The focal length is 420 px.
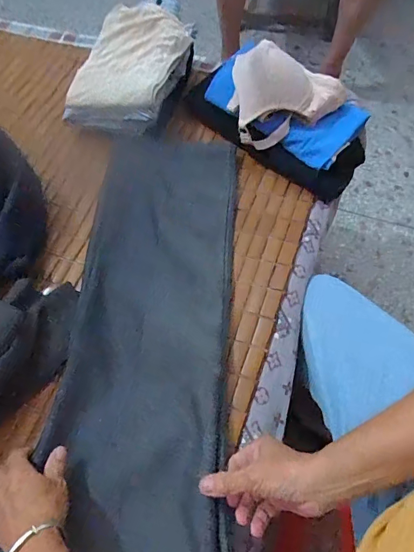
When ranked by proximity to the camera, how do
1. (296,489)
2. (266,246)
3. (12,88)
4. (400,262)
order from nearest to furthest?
(296,489)
(266,246)
(12,88)
(400,262)

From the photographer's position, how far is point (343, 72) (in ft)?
4.780

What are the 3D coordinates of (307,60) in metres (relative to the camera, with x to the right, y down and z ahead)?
(0.442, -0.942, 1.857)

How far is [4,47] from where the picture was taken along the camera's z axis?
35.06 inches

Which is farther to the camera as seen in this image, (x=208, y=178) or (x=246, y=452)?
(x=208, y=178)

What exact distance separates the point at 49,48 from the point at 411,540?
3.273 ft

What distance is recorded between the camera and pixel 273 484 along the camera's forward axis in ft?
1.227

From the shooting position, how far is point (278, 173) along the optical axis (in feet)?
2.192

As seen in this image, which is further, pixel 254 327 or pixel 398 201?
pixel 398 201

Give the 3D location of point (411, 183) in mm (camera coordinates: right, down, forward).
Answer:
(596, -271, 1225)

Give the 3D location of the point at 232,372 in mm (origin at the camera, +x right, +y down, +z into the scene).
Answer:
(32, 119, 517)

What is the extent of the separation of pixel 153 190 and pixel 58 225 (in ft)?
0.505

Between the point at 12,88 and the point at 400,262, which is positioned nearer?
the point at 12,88

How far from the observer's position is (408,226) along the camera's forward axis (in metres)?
1.171

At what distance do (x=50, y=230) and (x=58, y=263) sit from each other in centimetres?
5.4

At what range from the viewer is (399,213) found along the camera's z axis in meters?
1.193

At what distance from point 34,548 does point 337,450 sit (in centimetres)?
26.3

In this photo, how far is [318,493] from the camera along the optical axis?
1.187 ft

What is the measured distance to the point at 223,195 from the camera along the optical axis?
647mm

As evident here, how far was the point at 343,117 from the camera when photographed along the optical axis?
0.672 m

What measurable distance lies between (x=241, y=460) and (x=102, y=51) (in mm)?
690

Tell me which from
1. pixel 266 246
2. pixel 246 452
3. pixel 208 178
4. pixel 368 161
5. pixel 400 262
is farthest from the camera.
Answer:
pixel 368 161

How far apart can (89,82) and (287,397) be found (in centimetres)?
57.1
